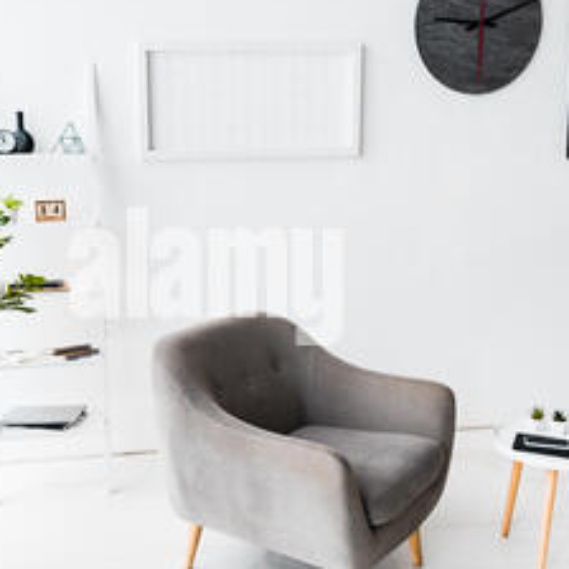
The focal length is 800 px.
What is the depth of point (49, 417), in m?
3.079
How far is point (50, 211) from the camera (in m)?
3.146
